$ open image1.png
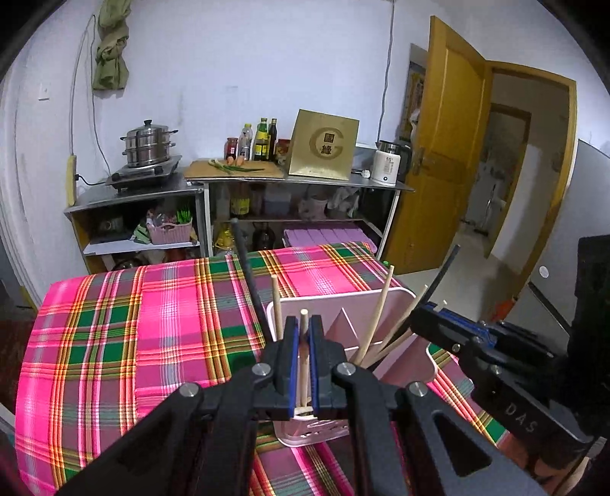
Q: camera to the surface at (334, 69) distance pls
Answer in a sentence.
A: In camera coordinates, the surface at (334, 69) has a depth of 42.6 inches.
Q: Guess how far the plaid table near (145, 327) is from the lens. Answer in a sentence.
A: The plaid table near (145, 327) lies at roughly 11.4 inches from the camera.
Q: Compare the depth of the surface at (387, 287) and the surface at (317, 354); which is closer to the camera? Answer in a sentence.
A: Out of the surface at (387, 287) and the surface at (317, 354), closest to the camera is the surface at (317, 354).
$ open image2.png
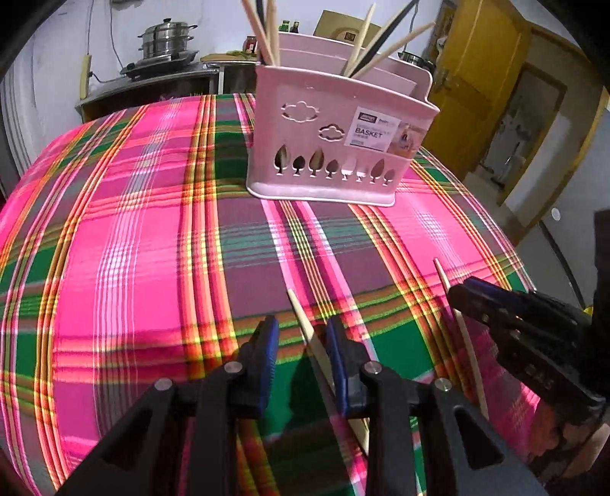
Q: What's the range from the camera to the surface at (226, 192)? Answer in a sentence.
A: The depth of the surface at (226, 192) is 7.3 inches.
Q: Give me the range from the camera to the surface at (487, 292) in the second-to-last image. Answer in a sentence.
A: The surface at (487, 292) in the second-to-last image lies at roughly 67.2 inches from the camera.
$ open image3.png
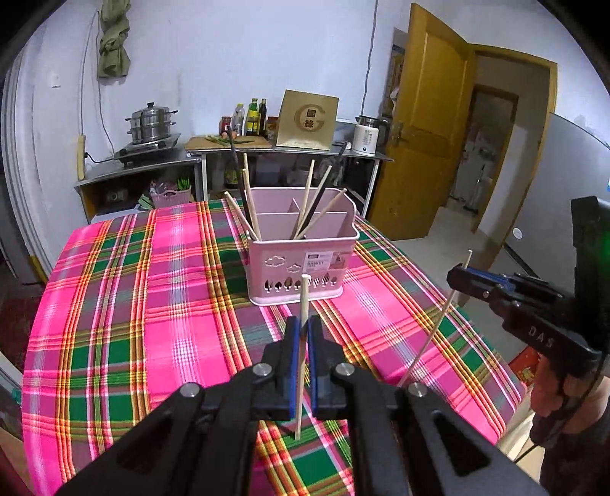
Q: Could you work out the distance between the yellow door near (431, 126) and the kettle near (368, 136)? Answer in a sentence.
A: The distance separating the yellow door near (431, 126) and the kettle near (368, 136) is roughly 25.3 inches.
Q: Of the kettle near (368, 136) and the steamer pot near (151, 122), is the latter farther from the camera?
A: No
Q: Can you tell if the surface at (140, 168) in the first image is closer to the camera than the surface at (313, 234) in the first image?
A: Yes
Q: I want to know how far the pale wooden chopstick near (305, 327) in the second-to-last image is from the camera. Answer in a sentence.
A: Relative to the camera, the pale wooden chopstick near (305, 327) in the second-to-last image sits at a depth of 5.0 inches.
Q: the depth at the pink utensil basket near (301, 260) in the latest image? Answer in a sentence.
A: The scene depth at the pink utensil basket near (301, 260) in the latest image is 11.8 inches.
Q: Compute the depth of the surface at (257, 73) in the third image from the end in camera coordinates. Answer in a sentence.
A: The camera sees the surface at (257, 73) in the third image from the end at a depth of 39.4 inches.
